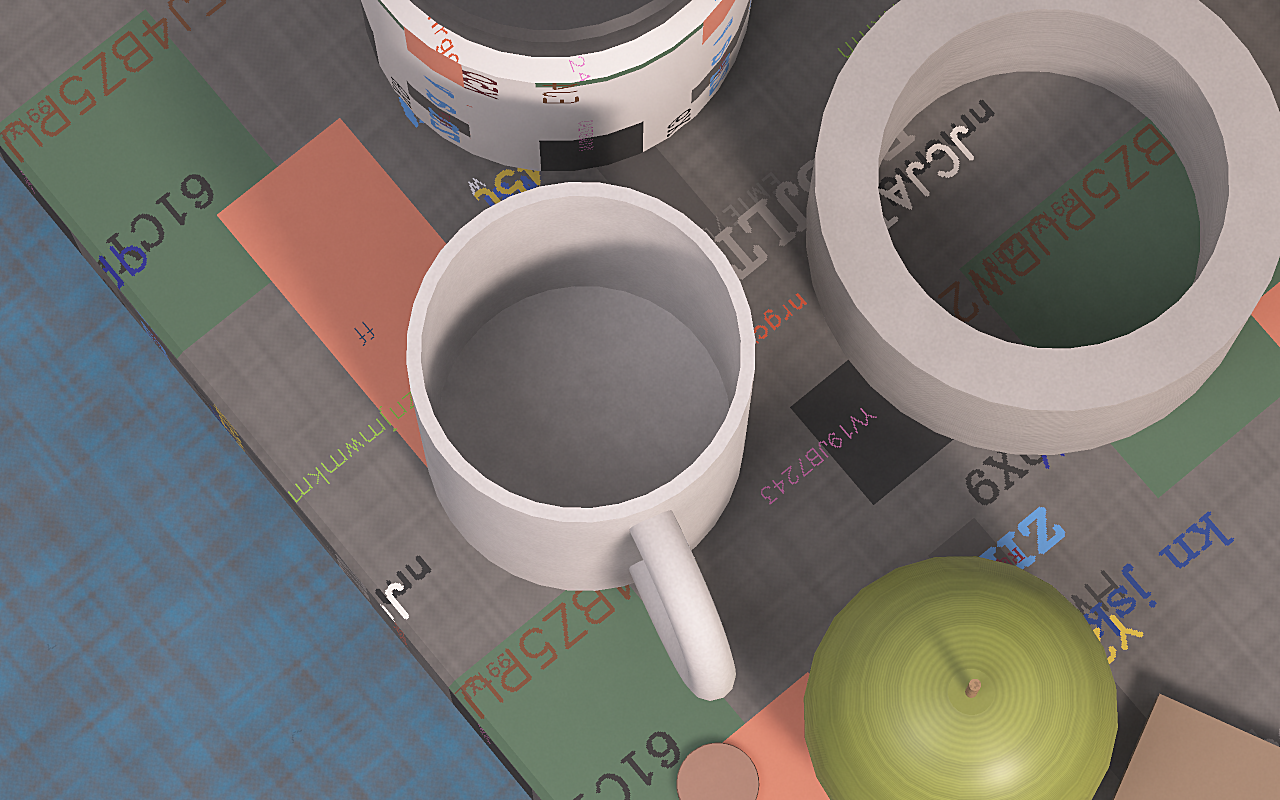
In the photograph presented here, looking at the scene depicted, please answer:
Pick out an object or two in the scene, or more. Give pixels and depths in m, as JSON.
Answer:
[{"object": "mug", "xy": [589, 400], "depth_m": 0.982}]

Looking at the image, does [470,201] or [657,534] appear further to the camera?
[470,201]

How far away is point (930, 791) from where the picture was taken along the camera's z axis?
91.2cm

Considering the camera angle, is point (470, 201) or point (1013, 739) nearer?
point (1013, 739)

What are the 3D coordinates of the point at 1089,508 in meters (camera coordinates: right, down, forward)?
(0.101, 0.024, 0.982)

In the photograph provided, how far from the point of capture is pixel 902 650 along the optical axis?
3.004 ft

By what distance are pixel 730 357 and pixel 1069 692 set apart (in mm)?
104

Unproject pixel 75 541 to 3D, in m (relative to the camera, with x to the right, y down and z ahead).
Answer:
(-0.219, 0.055, 1.702)

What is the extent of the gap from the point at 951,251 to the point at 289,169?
151mm

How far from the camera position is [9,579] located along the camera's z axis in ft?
5.573

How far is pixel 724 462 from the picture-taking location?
91.6 cm

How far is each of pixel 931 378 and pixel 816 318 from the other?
0.184 ft

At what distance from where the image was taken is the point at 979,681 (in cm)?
90.1

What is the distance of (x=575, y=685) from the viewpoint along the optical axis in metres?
0.973

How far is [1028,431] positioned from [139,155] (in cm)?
21.2

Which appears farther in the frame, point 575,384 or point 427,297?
point 575,384

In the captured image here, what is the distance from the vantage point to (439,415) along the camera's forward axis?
3.220 ft

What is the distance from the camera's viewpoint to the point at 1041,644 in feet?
3.009
